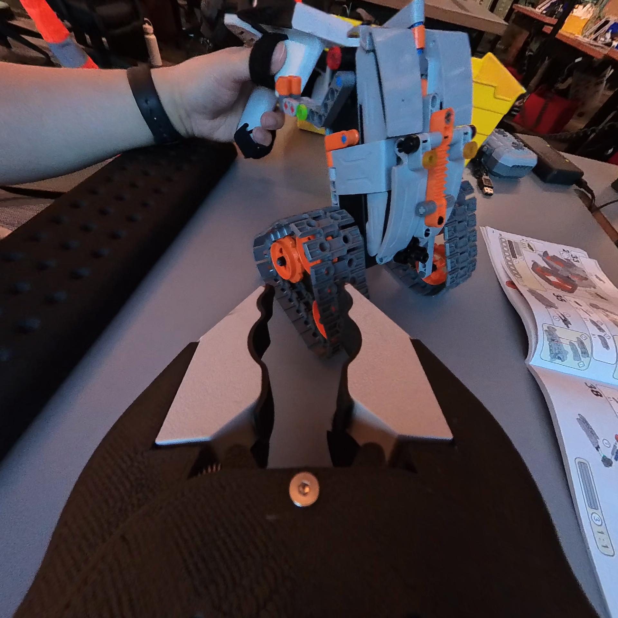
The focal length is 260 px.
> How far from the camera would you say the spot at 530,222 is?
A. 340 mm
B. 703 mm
A.
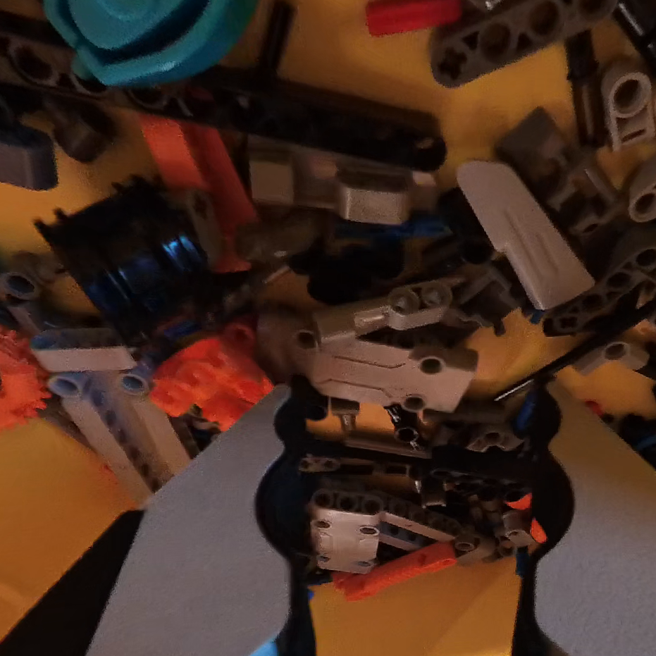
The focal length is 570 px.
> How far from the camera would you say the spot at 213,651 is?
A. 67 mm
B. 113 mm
A.
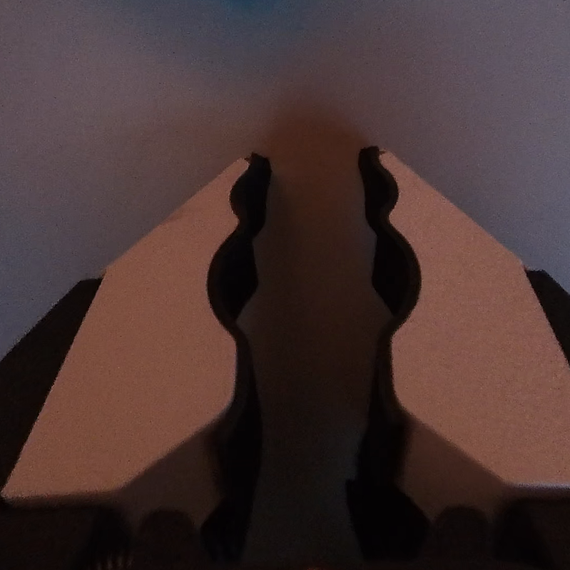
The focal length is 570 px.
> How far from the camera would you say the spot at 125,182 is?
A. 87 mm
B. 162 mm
B.
